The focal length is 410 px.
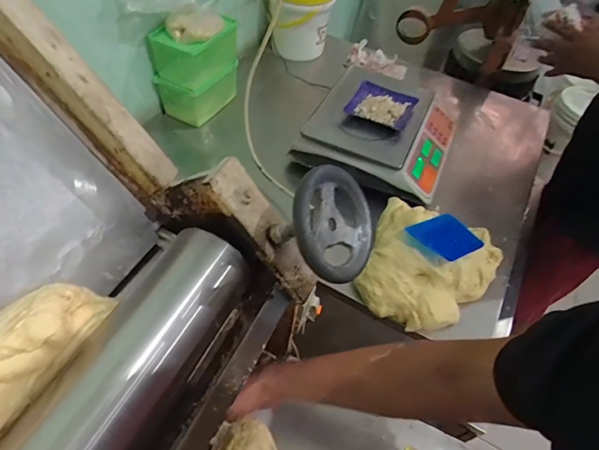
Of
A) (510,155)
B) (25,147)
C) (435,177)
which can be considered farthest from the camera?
(510,155)

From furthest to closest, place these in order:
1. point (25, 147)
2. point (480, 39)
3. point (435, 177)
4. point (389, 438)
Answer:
point (480, 39), point (435, 177), point (389, 438), point (25, 147)

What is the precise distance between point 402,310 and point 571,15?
760 millimetres

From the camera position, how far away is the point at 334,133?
2.823ft

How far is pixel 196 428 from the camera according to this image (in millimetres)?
412

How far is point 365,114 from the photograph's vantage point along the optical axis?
0.901 meters

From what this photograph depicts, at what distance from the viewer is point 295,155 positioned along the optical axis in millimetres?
933

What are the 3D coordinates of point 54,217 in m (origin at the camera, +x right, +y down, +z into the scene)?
(-0.286, -0.008, 0.474)

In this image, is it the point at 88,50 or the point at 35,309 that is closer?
the point at 35,309

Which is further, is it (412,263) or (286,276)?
(412,263)

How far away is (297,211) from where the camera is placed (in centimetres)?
38.8

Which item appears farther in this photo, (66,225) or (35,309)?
(66,225)

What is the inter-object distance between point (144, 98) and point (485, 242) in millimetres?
827

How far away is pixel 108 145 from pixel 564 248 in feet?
4.993

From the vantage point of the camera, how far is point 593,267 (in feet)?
3.813

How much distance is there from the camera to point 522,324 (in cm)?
122.1

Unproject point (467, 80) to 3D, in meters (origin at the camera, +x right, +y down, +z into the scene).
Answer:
(0.542, -0.465, 1.308)

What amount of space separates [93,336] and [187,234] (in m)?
0.151

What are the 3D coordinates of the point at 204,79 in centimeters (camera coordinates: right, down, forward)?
(-22.3, -34.0, 94.9)

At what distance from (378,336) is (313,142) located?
0.425 m

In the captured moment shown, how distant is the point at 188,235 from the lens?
0.502 metres

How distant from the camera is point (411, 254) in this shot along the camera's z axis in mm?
725

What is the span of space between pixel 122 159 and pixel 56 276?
0.511 ft
